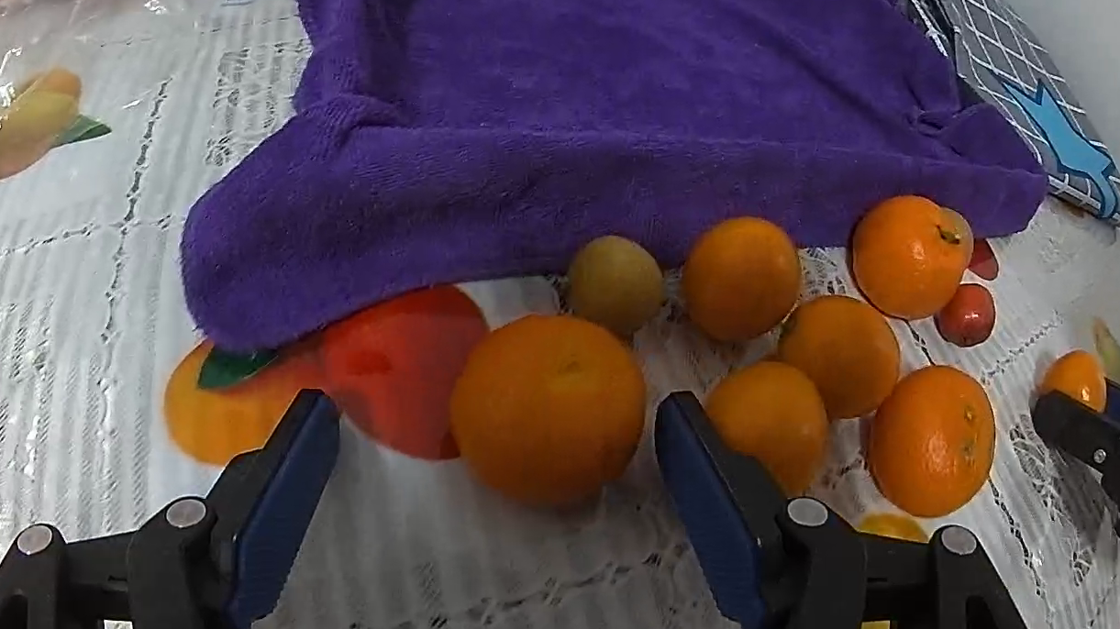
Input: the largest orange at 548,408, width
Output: Roughly 1.5 inches.
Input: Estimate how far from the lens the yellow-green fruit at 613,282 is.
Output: Roughly 5.3 inches.
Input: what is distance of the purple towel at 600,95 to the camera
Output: Roughly 8.2 inches.
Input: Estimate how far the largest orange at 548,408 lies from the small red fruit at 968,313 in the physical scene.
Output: Roughly 6.4 inches.
